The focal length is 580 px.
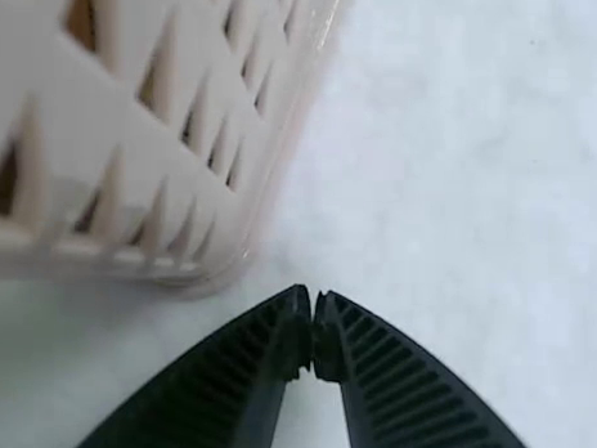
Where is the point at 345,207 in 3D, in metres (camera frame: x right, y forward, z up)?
(0.012, 0.144, 0.004)

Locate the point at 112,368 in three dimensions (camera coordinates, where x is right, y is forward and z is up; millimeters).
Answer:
(-44, 142, -34)

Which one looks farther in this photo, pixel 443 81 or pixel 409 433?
pixel 443 81

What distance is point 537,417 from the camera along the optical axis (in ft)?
0.453

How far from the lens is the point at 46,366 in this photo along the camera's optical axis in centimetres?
14.2

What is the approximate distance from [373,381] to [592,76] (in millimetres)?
104

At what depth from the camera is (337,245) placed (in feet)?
0.470

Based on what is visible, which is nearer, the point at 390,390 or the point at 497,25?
the point at 390,390

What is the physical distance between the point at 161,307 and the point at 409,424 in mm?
77

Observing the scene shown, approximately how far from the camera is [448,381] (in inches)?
3.67

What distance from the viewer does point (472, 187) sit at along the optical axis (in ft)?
0.473

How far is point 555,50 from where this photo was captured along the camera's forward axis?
147 millimetres

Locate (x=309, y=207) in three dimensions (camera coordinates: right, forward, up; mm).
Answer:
(3, 144, 4)

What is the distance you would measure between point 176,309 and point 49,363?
3.2 cm

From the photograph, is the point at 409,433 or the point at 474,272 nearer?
the point at 409,433

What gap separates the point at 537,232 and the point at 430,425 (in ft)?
0.251

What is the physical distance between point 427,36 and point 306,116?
0.038m

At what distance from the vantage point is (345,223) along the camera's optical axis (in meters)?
0.144

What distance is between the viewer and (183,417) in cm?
8.8

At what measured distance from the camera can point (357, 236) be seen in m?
0.143

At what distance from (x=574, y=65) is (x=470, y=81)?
28 mm
